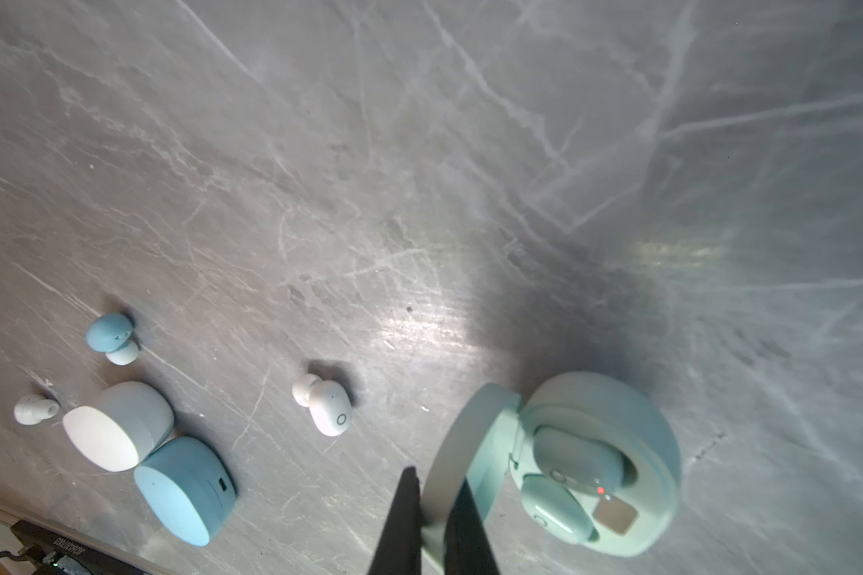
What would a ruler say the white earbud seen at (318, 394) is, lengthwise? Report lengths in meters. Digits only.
0.027
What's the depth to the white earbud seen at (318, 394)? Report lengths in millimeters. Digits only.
136
